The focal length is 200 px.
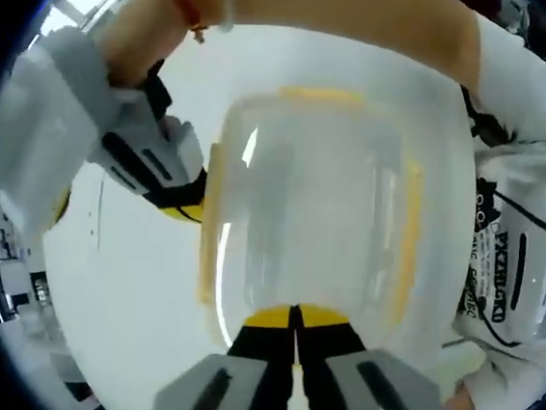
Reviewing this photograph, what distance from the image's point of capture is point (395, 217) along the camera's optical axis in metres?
0.183

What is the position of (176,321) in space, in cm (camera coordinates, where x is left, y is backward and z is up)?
(14.0, -22.8, -16.1)

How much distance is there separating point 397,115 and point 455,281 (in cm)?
21.6

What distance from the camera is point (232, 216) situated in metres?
0.217

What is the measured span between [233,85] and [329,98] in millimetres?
124

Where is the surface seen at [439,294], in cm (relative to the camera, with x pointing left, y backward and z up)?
(-19.5, -16.3, -10.7)

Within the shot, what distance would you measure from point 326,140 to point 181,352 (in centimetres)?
35.2

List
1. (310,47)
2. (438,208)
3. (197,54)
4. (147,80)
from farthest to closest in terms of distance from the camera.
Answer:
1. (197,54)
2. (310,47)
3. (438,208)
4. (147,80)

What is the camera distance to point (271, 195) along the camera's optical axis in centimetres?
21.0

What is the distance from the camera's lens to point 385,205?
186 millimetres

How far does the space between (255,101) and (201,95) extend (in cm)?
8.5

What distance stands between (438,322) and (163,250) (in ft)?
1.211

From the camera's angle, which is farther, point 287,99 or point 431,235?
point 287,99

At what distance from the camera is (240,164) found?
0.219 metres

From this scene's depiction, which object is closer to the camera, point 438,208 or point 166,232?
point 438,208

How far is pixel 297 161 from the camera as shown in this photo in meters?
0.207

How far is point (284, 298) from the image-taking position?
20.1 centimetres

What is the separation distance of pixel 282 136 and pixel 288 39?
6.55 inches

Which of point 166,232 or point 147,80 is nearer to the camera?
point 147,80

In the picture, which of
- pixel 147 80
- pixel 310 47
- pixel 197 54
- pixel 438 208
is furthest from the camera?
pixel 197 54

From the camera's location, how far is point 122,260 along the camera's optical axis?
25.5cm

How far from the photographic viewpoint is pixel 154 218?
0.241 metres

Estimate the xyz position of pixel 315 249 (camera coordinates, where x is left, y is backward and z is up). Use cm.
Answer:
(-4.3, -19.8, -4.5)
